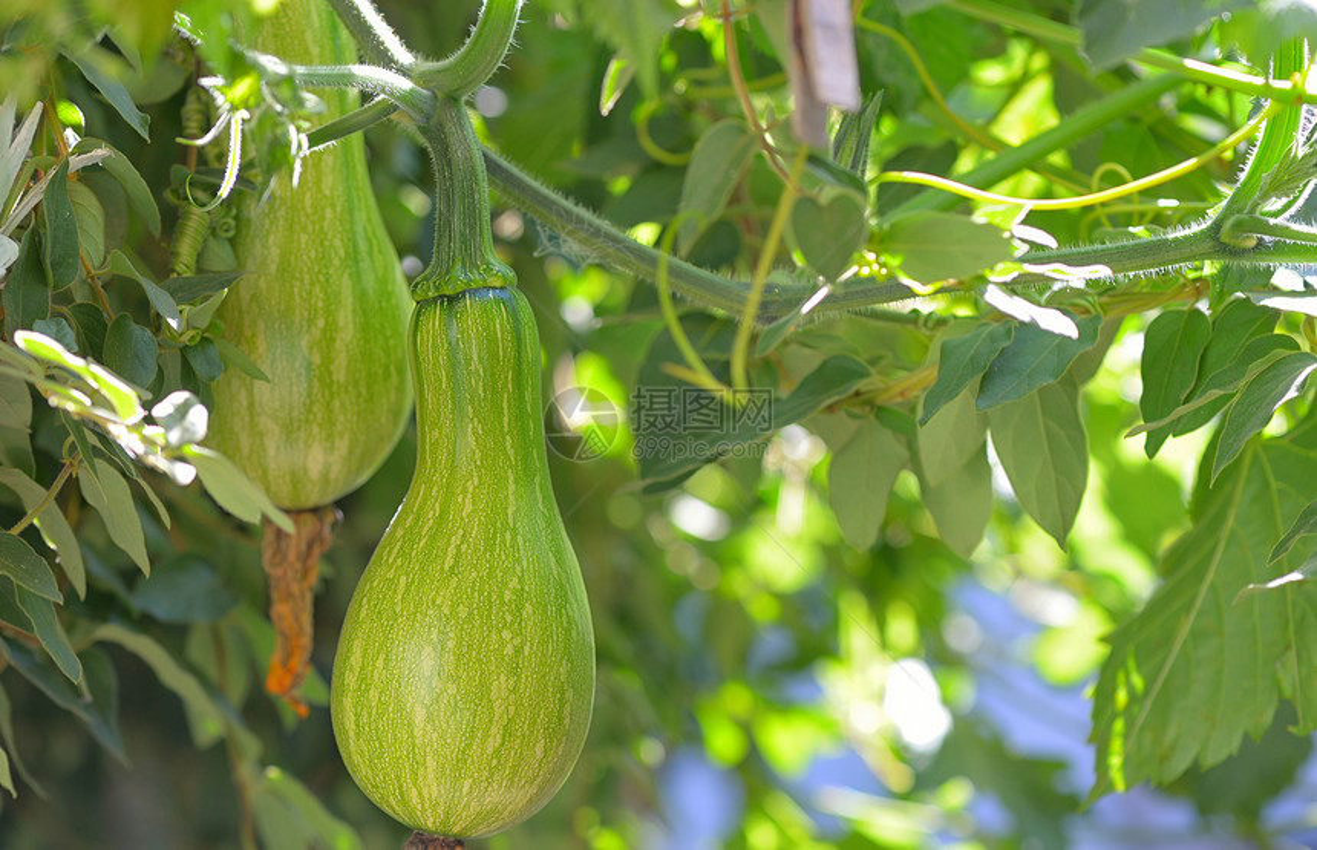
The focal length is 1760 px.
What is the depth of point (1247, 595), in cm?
74.3
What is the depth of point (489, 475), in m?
0.656
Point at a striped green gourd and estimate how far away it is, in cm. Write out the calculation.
Pixel: (469, 595)
Edge pixels: (455, 833), (487, 287)
Size in pixels = √((487 − 455)² + (833 − 287)²) = 547 px
Physical size ≈ 19.9 cm
Distance from the camera = focal length × physical size / size in pixels = 1760 × 19.9 / 547 = 64.0 cm
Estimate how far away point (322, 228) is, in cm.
70.7
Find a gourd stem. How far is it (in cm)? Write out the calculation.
Pixel: (458, 210)
Edge pixels: (450, 98), (464, 290)
Size in pixels = √((464 − 450)² + (290 − 98)²) = 193 px
Physical size ≈ 7.0 cm
Distance from the camera = focal length × physical size / size in pixels = 1760 × 7.0 / 193 = 63.8 cm
